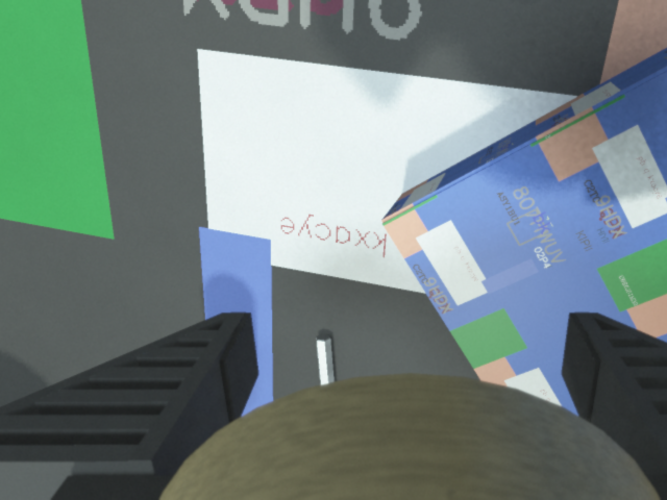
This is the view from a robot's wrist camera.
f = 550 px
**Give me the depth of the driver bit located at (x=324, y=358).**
23.1 centimetres

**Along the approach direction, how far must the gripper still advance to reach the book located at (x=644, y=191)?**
4.7 centimetres

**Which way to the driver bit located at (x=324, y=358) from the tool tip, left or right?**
left

